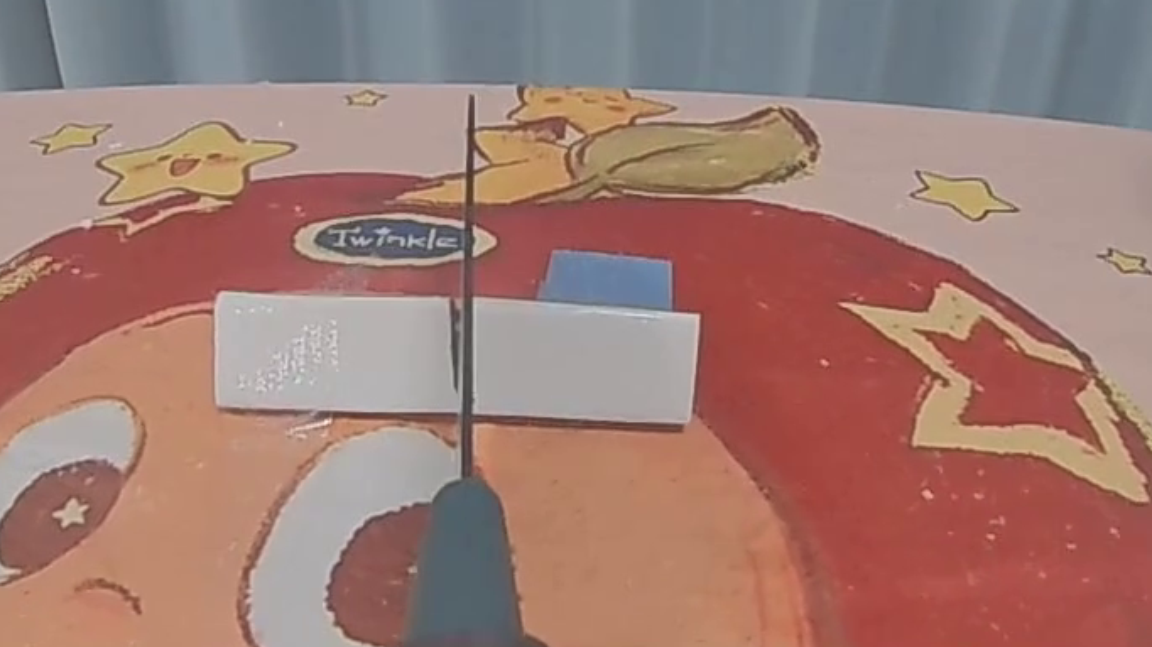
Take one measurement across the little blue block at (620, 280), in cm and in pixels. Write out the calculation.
True span ≈ 3.9 cm
Edges: (544, 274), (673, 285)
Span in pixels = √((673 - 544)² + (285 - 274)²) = 129 px
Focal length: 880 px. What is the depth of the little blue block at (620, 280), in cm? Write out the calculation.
Distance = focal length · true span / span in pixels = 880 · 3.9 / 129 = 26.6 cm
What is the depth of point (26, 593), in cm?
16.6
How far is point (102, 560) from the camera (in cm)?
17.5
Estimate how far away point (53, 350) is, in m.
0.241
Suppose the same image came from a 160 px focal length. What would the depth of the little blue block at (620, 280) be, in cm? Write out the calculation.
Distance = focal length · true span / span in pixels = 160 · 3.9 / 129 = 4.8 cm
